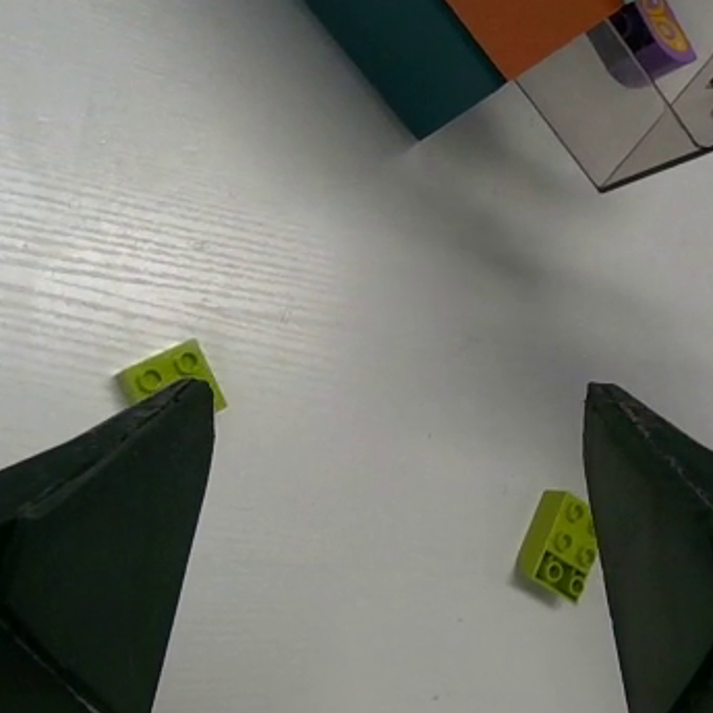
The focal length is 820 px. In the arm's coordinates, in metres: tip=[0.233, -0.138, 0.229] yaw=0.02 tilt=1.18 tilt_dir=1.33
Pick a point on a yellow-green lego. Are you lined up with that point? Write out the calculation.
Yellow-green lego: pixel (556, 558)
Where the gripper would land if it went straight down: (131, 450)
Error right in the picture: about 0.204 m
Error up in the picture: about -0.048 m
Picture right, in the arm's axes = (cos(yaw), sin(yaw)) = (cos(0.02), sin(0.02)) = (1.000, 0.020)
Picture up, in the arm's axes = (-sin(yaw), cos(yaw)) = (-0.020, 1.000)
Move = error right * picture right + error up * picture up = 0.204 * (1.000, 0.020) + (-0.048) * (-0.020, 1.000) = (0.205, -0.044) m
Goal = tip + move = (0.233, -0.138) + (0.205, -0.044) = (0.438, -0.182) m
Distance to move = sqrt(0.205^2 + (-0.044)^2) = 0.210 m
Lined up (within 0.02 m)? 0.210 >= 0.02, so no
